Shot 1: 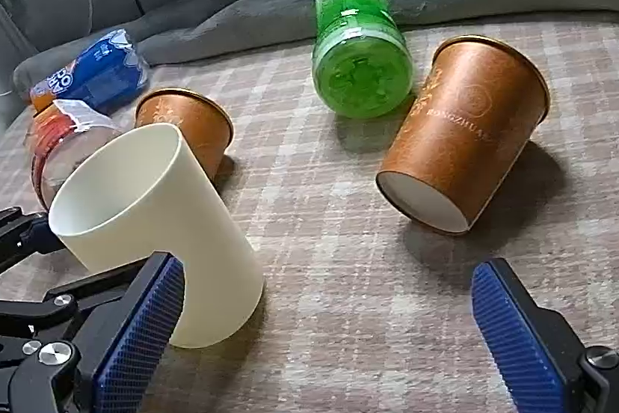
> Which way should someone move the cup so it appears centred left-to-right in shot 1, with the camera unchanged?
Left.
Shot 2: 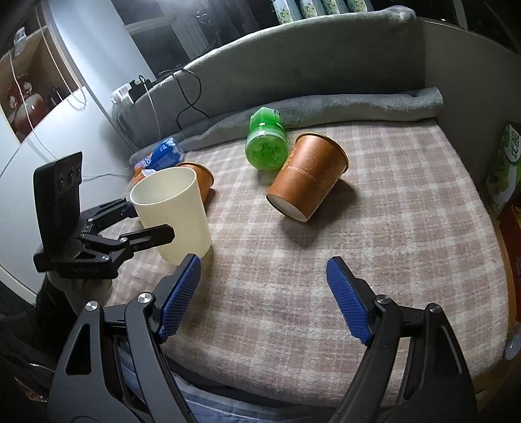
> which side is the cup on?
Left.
